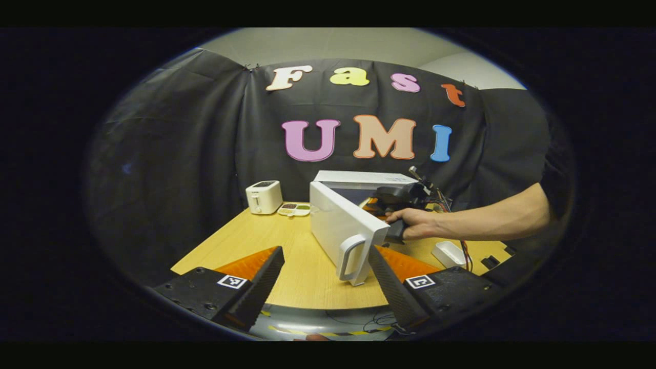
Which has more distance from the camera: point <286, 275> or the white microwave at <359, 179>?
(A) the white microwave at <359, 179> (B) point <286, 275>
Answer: (A)
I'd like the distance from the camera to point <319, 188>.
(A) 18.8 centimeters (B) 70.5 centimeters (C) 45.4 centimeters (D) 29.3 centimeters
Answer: (C)
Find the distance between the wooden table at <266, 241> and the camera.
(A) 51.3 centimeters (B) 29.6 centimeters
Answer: (A)
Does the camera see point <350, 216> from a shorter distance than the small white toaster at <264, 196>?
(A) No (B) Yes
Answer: (B)
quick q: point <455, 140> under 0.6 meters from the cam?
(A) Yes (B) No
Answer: (B)
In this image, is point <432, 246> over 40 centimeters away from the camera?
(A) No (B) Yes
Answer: (B)
